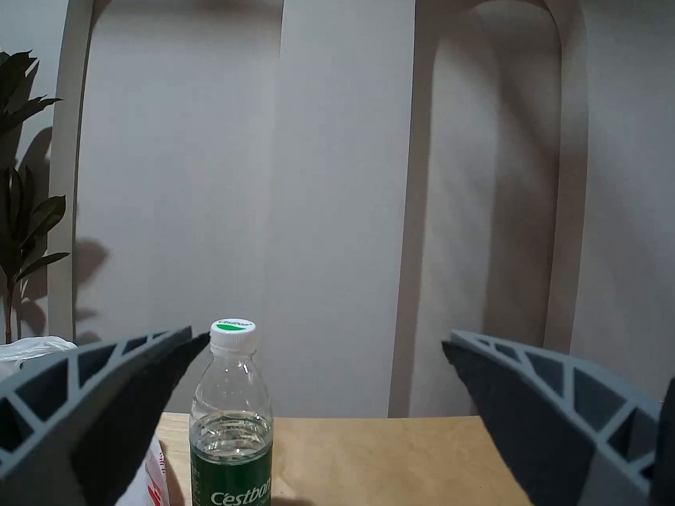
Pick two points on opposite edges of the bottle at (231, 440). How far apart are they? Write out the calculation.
Physical size ≈ 5.8 cm
Endpoints: (189, 440), (272, 440)
Apparent size = 272 − 189 = 83 px
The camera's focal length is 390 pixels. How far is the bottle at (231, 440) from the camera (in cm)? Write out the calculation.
Depth = focal length × physical size / apparent size = 390 × 5.8 / 83 = 27.3 cm
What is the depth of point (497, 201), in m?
1.673
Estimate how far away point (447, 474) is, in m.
0.379
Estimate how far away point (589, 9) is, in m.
1.489
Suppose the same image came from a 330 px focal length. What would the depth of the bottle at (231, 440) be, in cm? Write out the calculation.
Depth = focal length × physical size / apparent size = 330 × 5.8 / 83 = 23.1 cm
